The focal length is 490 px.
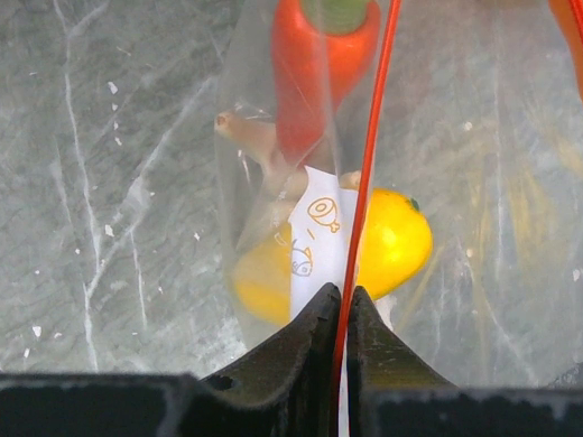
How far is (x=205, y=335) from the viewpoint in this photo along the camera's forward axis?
1.011 ft

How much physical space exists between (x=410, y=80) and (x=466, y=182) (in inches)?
3.34

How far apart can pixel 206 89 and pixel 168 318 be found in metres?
0.141

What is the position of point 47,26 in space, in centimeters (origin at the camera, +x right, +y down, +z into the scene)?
(-13.2, -10.5, 28.9)

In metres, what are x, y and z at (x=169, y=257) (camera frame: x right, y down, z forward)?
(-0.071, 0.023, 0.303)

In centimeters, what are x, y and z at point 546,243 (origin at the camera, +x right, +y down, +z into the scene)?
(20.5, 2.0, 36.3)

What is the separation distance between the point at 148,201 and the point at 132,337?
0.081 metres

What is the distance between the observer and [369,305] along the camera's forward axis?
11.6cm

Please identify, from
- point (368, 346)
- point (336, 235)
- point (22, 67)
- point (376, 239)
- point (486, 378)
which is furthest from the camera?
point (486, 378)

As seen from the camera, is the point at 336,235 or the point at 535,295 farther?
the point at 535,295

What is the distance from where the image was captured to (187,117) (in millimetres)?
305

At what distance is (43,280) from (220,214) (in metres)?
0.103

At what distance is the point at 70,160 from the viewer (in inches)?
11.49

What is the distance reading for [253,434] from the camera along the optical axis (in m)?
0.047

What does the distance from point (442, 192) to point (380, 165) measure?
0.052 m

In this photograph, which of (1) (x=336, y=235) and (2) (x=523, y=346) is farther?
(2) (x=523, y=346)

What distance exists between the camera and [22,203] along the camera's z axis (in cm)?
28.7

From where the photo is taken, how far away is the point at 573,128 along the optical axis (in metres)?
0.368

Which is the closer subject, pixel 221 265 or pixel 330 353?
pixel 330 353

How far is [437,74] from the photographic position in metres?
0.341

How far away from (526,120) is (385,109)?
12.1 centimetres

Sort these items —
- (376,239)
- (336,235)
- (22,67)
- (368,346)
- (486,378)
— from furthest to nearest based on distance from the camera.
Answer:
(486,378), (22,67), (376,239), (336,235), (368,346)

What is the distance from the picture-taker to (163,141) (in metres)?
0.302
